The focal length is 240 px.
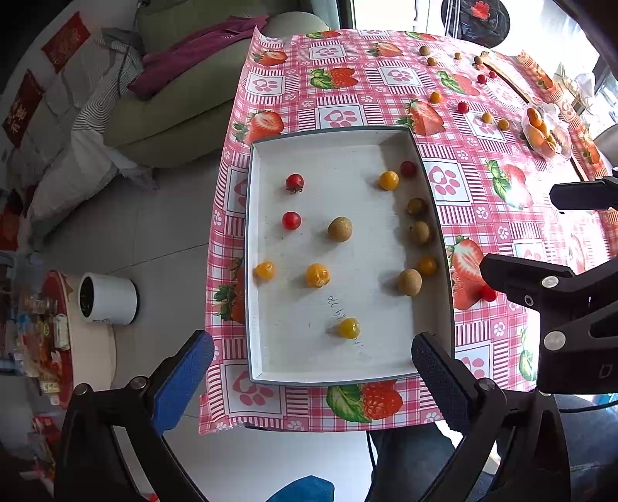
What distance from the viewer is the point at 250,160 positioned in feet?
0.89

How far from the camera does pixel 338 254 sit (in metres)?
0.26

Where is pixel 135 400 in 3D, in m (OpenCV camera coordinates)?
(-0.060, 0.047, 0.054)

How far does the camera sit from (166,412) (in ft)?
0.20

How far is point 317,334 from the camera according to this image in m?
0.25

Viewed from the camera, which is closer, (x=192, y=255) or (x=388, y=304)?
(x=388, y=304)

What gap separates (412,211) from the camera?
0.25m

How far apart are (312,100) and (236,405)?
0.46 metres

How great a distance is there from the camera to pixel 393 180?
256 mm

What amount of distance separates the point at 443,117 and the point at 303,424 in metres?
0.48

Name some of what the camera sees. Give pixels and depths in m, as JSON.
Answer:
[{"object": "white cup", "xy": [108, 299], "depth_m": 0.745}, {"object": "green sofa", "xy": [162, 115], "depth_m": 0.637}]

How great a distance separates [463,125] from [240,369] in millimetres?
480

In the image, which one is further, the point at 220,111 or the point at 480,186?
the point at 220,111

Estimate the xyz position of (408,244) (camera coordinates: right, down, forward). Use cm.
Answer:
(11.1, -2.2, 25.5)

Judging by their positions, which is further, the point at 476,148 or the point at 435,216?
the point at 476,148

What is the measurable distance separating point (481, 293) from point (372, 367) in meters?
0.16

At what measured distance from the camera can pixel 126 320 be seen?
87.8 cm

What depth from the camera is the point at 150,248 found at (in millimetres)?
984
